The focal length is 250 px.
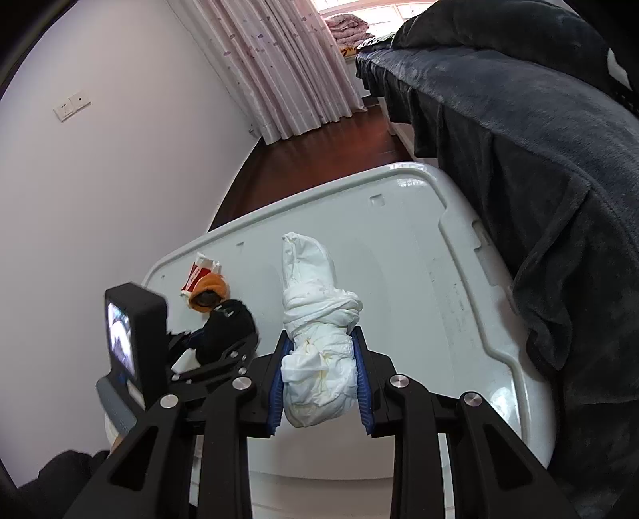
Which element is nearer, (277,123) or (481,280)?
(481,280)

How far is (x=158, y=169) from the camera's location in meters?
0.82

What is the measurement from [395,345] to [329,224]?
0.619ft

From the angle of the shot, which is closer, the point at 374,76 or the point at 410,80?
the point at 410,80

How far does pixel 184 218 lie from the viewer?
3.135 feet

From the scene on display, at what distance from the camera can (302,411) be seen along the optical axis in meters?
0.08

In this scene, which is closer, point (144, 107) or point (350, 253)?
point (350, 253)

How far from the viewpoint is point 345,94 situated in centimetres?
142.9

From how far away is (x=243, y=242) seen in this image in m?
0.39

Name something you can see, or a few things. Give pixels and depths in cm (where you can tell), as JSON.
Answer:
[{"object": "dark blanket", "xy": [519, 120]}, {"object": "white storage bin", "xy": [459, 280], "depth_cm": 21.0}, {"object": "white wall", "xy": [100, 180]}]

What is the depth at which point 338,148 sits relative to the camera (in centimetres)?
130.4

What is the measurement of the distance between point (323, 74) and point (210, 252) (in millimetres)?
1640

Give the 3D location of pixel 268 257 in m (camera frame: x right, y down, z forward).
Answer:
(-0.076, -0.027, 0.339)

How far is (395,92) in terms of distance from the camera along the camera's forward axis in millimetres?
434

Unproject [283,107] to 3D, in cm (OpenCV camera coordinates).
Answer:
(-28.2, -124.0, 147.1)

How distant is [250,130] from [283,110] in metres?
0.32

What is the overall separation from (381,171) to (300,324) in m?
0.32

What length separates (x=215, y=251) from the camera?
0.41 m
